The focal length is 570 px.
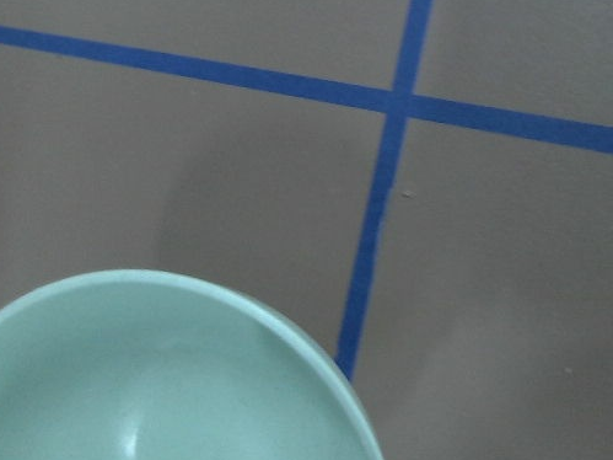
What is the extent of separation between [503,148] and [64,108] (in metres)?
0.231

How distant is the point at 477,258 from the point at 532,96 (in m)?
0.070

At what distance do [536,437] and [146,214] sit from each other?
0.679 feet

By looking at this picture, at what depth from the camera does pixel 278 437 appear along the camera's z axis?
197 millimetres

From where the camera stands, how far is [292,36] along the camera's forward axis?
0.865 ft

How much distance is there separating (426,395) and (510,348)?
1.60 inches

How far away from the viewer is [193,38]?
28.3 cm

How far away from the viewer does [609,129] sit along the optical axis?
0.702 feet

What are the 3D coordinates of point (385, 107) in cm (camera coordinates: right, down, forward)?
(3.5, -5.4, 24.7)

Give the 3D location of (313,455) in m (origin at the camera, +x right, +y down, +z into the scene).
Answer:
(0.003, 0.075, 0.193)

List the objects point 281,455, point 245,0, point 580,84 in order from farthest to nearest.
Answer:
point 245,0 → point 580,84 → point 281,455

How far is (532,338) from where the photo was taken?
0.225 meters

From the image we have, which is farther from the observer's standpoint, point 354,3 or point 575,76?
point 354,3

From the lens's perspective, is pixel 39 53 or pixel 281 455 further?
pixel 39 53

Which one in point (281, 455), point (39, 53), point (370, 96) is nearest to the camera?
point (281, 455)

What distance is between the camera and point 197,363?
0.199 metres

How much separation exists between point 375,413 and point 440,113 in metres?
0.133

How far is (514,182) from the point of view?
22.8 cm

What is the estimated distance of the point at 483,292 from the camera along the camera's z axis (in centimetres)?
23.2

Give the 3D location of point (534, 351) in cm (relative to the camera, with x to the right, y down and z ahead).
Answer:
(9.2, 4.9, 22.5)

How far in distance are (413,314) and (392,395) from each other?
3.7 cm

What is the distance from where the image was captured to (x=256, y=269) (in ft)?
0.889

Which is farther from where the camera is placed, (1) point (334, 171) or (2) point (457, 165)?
(1) point (334, 171)
